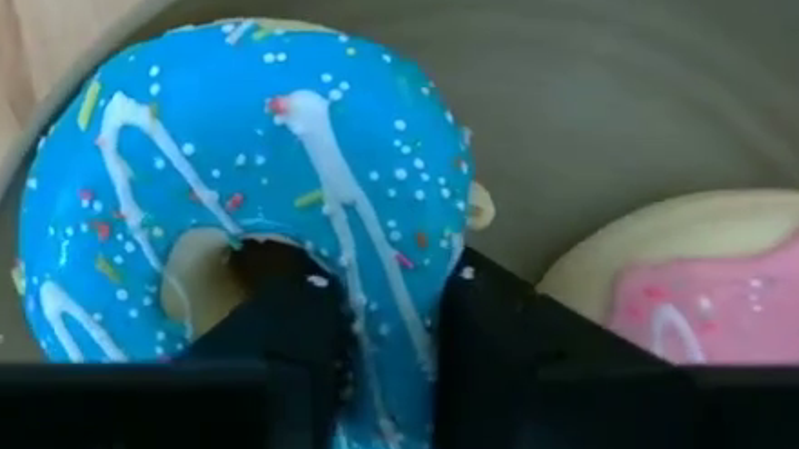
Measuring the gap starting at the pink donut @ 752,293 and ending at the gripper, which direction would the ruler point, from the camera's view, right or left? left
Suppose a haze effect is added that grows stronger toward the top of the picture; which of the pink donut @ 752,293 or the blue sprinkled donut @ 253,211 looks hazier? the blue sprinkled donut
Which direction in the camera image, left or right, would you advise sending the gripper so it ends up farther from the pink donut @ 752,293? left
